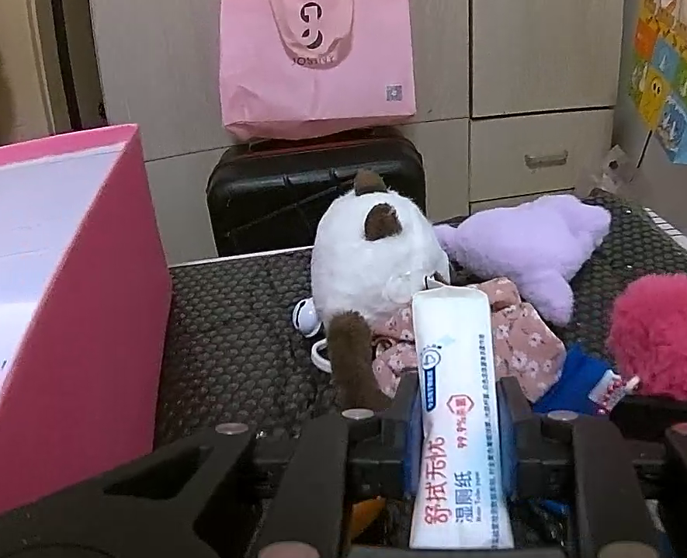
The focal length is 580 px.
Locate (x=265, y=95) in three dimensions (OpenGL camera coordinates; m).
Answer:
(-0.132, 0.288, -0.888)

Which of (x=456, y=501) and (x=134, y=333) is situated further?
(x=134, y=333)

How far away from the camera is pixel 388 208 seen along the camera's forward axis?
27.6 cm

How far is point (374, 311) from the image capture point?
27.4 centimetres

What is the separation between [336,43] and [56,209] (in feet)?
2.193

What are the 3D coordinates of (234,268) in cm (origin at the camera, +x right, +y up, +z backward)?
(-7.4, 0.6, -38.7)

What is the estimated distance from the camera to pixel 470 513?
0.362 ft

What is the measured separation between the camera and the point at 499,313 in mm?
247

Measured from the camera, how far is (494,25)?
100.8 cm

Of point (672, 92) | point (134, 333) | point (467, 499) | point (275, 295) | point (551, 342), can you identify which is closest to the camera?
point (467, 499)

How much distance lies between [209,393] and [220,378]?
0.50 inches

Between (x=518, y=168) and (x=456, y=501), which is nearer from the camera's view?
(x=456, y=501)

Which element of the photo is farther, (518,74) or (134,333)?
(518,74)

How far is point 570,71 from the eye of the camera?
1.075 meters

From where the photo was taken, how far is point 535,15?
1.006m

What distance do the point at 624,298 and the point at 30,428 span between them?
17.8 cm

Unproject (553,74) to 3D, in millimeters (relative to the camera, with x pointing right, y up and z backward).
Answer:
(420, 422, -1075)

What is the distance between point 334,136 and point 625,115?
64.5 centimetres

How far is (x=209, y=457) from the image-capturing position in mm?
96

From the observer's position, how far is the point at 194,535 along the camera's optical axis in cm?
6.8

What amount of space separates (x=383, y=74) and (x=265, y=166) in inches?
9.35

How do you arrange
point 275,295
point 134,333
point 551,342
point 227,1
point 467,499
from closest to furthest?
1. point 467,499
2. point 551,342
3. point 134,333
4. point 275,295
5. point 227,1

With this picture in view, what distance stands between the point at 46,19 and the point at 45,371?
1160mm
